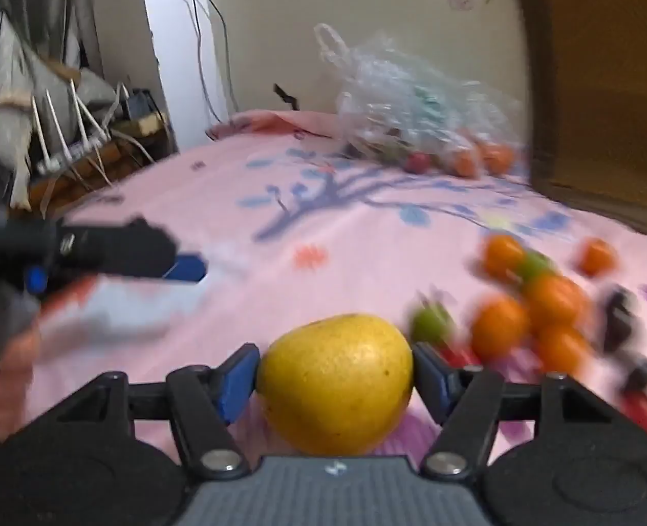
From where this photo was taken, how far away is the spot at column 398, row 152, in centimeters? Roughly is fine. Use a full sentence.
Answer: The spot at column 398, row 152 appears at a camera distance of 47 centimeters.
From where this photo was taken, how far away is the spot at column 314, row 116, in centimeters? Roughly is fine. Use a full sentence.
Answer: The spot at column 314, row 116 appears at a camera distance of 65 centimeters.
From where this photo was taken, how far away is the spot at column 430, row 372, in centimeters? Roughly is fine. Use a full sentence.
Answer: The spot at column 430, row 372 appears at a camera distance of 11 centimeters.
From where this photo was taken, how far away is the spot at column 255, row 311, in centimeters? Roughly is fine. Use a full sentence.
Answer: The spot at column 255, row 311 appears at a camera distance of 30 centimeters.
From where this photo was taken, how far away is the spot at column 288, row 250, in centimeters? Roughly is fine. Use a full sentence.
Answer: The spot at column 288, row 250 appears at a camera distance of 37 centimeters.
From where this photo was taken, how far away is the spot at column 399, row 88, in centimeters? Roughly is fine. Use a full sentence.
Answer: The spot at column 399, row 88 appears at a camera distance of 48 centimeters.
